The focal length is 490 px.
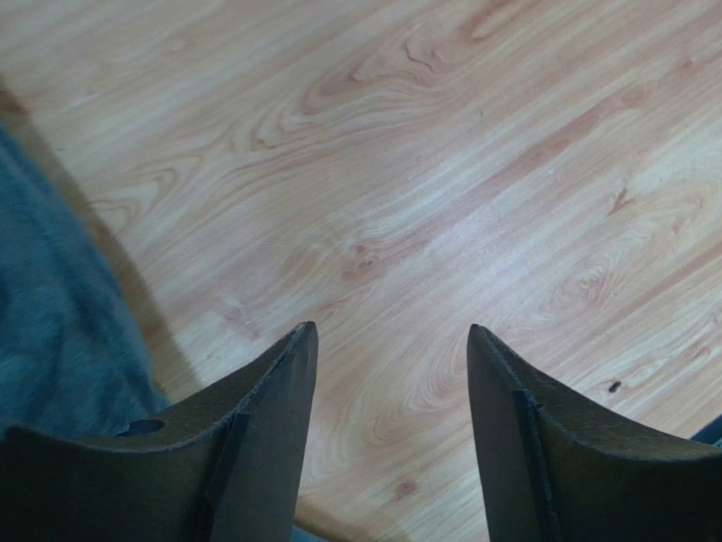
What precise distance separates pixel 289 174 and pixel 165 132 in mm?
78

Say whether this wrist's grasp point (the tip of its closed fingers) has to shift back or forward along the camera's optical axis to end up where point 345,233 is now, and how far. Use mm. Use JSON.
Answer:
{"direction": "forward", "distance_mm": 178}

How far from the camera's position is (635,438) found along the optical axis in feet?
0.219

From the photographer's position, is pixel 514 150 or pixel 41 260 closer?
pixel 41 260

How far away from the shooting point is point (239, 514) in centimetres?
7.8

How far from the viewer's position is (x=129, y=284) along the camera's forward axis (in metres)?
0.313

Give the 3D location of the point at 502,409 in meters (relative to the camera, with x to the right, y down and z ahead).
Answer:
(0.030, 0.029, 0.101)

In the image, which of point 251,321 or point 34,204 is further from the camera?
point 251,321

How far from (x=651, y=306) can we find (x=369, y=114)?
258 mm

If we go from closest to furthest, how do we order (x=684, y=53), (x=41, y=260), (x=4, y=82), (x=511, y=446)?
(x=511, y=446)
(x=41, y=260)
(x=4, y=82)
(x=684, y=53)

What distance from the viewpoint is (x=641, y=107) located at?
342 mm

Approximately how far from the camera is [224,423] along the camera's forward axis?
0.076m

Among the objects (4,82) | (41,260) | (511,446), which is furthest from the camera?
(4,82)

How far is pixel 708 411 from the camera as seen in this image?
1.242ft

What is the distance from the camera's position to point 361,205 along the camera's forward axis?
0.326 meters

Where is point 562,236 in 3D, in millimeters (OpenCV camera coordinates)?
(146, -25, 345)

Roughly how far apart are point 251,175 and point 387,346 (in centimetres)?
14.5

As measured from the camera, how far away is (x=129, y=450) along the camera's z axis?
46 millimetres

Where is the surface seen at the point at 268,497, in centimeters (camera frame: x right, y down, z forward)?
(-1.8, 4.4, 9.5)

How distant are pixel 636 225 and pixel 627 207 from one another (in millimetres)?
16

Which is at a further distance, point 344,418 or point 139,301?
point 344,418

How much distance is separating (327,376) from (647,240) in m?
0.258

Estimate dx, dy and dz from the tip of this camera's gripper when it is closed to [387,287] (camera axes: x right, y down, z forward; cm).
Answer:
(0.9, -0.9, 18.5)

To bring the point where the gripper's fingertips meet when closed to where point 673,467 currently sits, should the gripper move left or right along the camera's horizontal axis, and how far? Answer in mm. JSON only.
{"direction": "right", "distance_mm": 18}

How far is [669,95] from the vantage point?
1.126ft

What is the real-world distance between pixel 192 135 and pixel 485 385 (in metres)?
0.256

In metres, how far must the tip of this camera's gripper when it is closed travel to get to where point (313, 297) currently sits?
0.185
